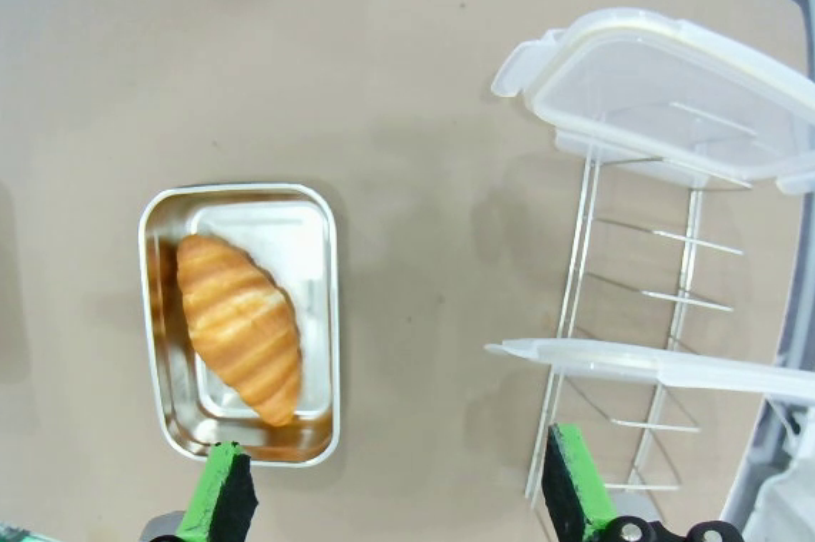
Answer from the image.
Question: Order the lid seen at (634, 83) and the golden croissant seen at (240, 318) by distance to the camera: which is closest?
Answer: Looking at the lid seen at (634, 83) and the golden croissant seen at (240, 318), what sits nearer the lens is the lid.

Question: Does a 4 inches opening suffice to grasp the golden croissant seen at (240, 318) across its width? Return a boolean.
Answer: True

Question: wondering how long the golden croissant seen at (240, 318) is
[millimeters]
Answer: Judging from the image, the golden croissant seen at (240, 318) is about 126 millimeters long.

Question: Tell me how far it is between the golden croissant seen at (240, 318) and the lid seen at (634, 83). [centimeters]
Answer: The distance from the golden croissant seen at (240, 318) to the lid seen at (634, 83) is 27 centimeters.

